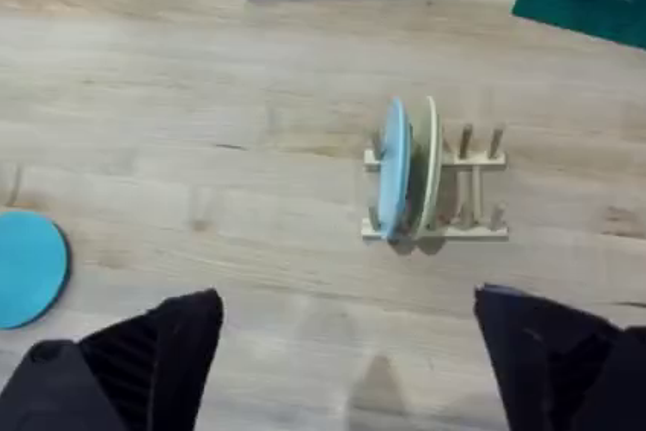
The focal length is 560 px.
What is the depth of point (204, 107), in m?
0.561
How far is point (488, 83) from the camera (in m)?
0.533
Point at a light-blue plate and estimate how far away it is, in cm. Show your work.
Pixel: (11, 261)
Edges: (10, 213), (10, 328)
Span in pixels = 328 - 213 = 115 px
Real span ~ 11.3 cm
Distance = focal length * real span / span in pixels = 560 * 11.3 / 115 = 55.0 cm
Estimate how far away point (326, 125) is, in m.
0.541
